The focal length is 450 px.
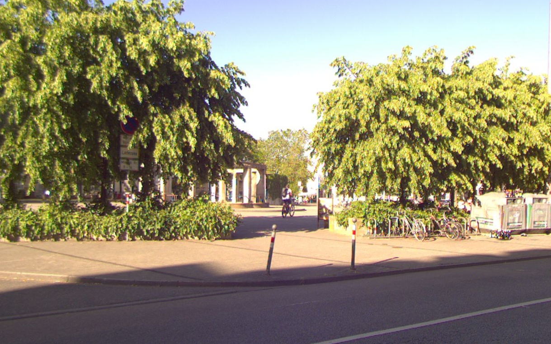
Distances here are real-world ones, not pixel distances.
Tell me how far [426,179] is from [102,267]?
11.5m

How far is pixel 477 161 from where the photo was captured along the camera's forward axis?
55.7 ft

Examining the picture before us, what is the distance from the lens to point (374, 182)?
1592cm

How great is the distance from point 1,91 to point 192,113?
4861 mm

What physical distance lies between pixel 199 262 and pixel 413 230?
8.36 metres

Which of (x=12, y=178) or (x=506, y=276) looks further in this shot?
(x=12, y=178)

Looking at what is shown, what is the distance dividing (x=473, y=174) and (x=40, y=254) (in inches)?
601

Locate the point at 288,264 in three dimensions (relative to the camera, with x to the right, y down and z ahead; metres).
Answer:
(0.29, 1.93, 9.63)

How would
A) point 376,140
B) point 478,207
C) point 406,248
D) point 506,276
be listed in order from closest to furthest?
1. point 506,276
2. point 406,248
3. point 376,140
4. point 478,207

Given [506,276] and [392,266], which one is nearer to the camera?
[506,276]

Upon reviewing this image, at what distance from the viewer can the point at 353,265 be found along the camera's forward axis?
31.8 feet

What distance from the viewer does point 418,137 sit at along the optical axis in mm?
16225

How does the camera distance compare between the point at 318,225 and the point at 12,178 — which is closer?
the point at 12,178

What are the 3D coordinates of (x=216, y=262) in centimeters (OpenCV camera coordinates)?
(-126, 189, 957)

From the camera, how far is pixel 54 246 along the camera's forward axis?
11.4 m

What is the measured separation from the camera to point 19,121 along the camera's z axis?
12.3 m

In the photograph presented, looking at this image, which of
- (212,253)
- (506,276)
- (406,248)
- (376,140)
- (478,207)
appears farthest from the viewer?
(478,207)

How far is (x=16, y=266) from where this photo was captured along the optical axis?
868cm

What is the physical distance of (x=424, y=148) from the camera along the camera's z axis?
1636 centimetres

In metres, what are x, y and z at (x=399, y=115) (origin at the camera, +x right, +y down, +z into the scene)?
(4.47, -1.96, 15.89)

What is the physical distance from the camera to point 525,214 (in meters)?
17.2

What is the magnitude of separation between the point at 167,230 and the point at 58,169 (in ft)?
11.5

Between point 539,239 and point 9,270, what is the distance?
1537cm
